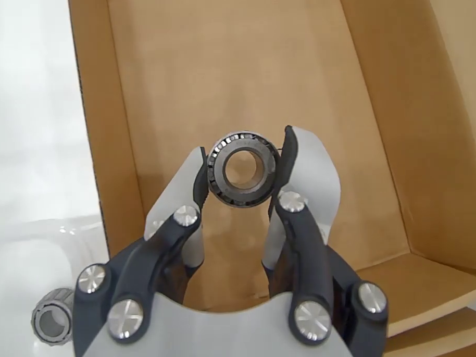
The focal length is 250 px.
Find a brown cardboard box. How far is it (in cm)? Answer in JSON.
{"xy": [438, 106], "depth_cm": 15.0}
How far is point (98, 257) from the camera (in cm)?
18.7
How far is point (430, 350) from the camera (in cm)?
12.3
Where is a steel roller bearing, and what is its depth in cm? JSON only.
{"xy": [251, 193], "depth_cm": 12.0}
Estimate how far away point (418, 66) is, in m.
0.158
